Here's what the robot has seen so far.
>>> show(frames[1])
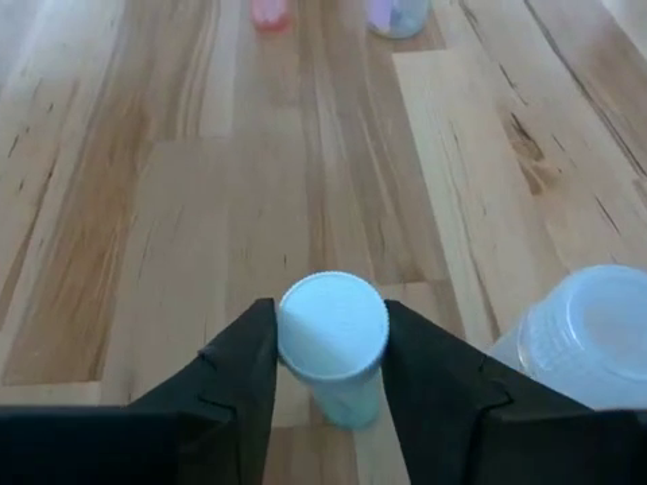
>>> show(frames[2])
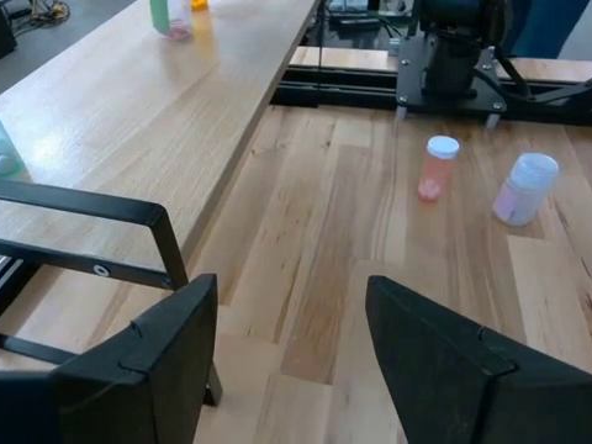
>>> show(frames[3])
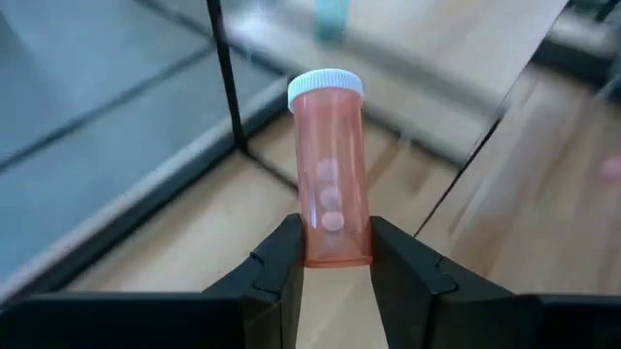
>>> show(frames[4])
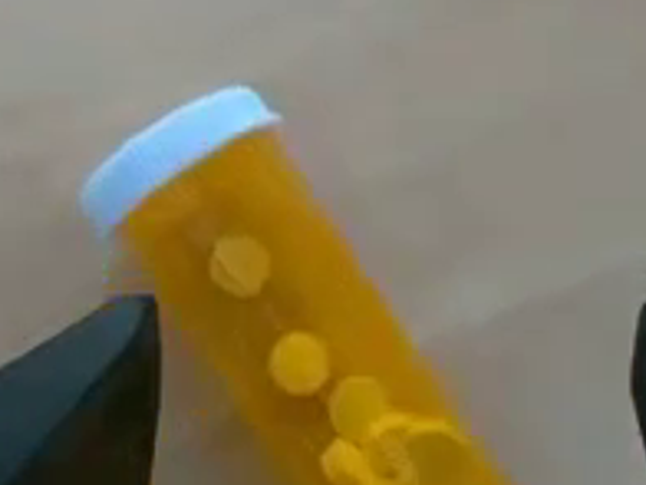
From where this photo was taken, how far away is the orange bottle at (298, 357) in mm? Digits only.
129
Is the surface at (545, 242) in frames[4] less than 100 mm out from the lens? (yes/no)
No.
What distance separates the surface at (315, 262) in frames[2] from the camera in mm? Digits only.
351
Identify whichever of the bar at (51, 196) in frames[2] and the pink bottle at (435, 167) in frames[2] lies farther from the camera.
pink bottle
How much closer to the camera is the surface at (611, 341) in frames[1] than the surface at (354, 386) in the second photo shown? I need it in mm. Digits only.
175
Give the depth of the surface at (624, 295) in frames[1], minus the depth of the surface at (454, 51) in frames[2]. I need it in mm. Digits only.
-372
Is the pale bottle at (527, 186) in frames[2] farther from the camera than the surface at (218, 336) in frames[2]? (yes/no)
Yes.
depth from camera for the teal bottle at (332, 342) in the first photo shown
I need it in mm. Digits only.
89
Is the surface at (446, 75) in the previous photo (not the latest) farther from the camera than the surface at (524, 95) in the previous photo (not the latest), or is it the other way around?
surface at (524, 95) in the previous photo (not the latest)
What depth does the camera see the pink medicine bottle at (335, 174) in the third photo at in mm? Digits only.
101
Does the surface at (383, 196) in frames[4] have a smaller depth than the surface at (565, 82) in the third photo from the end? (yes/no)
Yes.
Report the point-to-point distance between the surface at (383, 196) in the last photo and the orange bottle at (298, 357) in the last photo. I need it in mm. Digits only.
31
